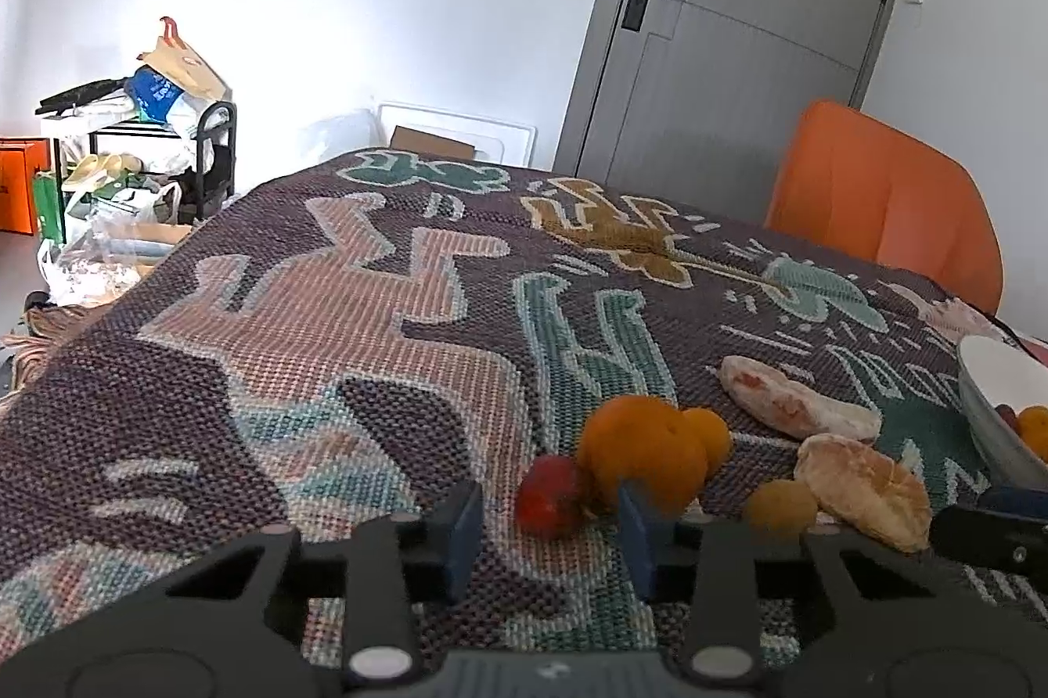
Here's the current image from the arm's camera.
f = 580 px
more distant: the yellow fruit located at 781,505 or the grey door: grey door
the orange chair z distance from camera (centimetres): 78.3
the cluttered rack or the small red fruit located at 550,507 in front: small red fruit
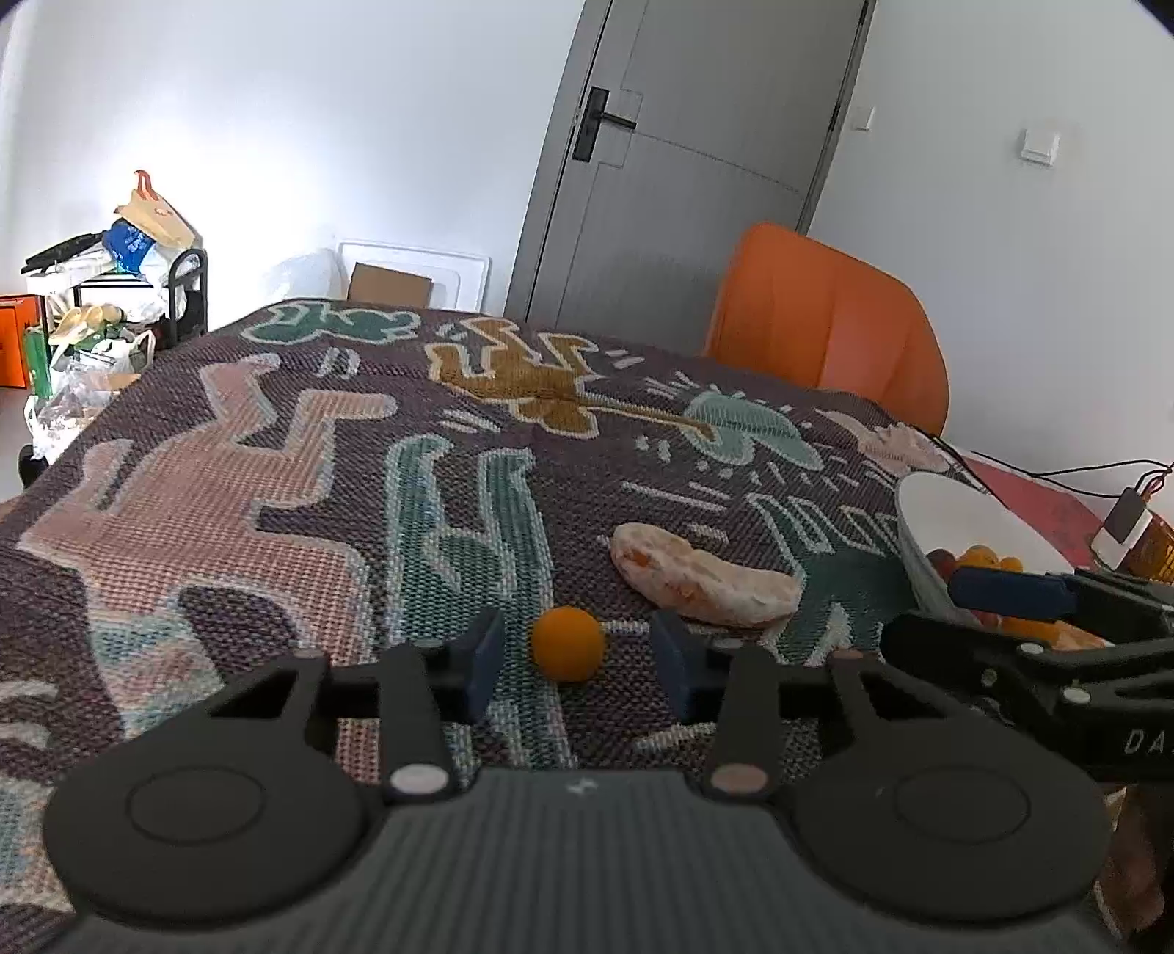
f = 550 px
more distant: the grey door or the patterned tablecloth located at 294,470: grey door
the small round orange fruit z distance from camera (centimetres): 16.4
